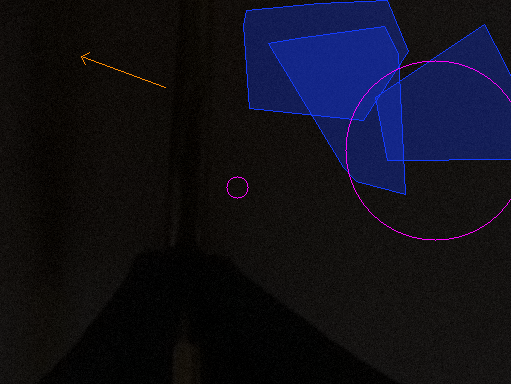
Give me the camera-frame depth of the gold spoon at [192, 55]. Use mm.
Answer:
97 millimeters
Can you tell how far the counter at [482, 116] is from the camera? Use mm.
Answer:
107 millimeters
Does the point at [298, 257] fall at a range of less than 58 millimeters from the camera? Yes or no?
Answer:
no
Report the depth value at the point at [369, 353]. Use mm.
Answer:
118 millimeters
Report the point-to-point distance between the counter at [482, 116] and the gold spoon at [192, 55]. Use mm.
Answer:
46 millimeters
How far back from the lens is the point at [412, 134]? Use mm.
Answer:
106 millimeters
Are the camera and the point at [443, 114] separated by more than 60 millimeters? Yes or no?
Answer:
yes
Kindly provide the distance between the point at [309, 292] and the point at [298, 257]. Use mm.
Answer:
7 millimeters
